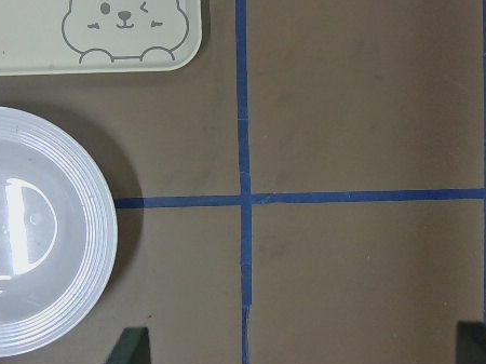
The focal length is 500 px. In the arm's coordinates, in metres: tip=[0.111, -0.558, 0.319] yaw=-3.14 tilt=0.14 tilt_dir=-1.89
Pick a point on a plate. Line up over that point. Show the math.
Plate: pixel (16, 214)
Where the gripper would land: (261, 222)
Error right in the image ≈ -0.228 m
Error up in the image ≈ 0.013 m
Image right, in the arm's axes = (cos(yaw), sin(yaw)) = (cos(-3.14), sin(-3.14)) = (-1.000, -0.002)
Image up, in the arm's axes = (-sin(yaw), cos(yaw)) = (0.002, -1.000)
Move = error right * image right + error up * image up = -0.228 * (-1.000, -0.002) + 0.013 * (0.002, -1.000) = (0.228, -0.013) m
New position = tip + move = (0.111, -0.558) + (0.228, -0.013) = (0.339, -0.571) m
Length of the move = sqrt(0.228^2 + (-0.013)^2) = 0.228 m
Already lined up (within 0.02 m)? 0.228 >= 0.02, so no
